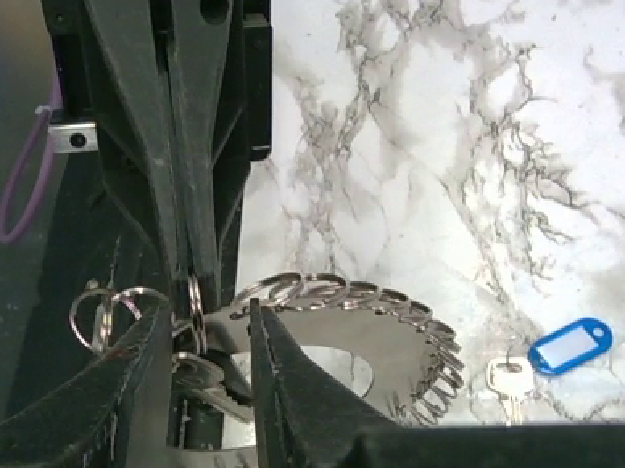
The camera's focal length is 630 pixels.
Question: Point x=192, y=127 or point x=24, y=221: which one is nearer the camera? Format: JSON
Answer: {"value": "point x=192, y=127"}

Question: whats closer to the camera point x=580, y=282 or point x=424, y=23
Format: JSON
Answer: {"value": "point x=580, y=282"}

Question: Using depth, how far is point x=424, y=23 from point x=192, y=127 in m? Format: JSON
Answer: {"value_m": 0.416}

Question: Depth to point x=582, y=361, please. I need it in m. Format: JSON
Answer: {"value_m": 0.374}

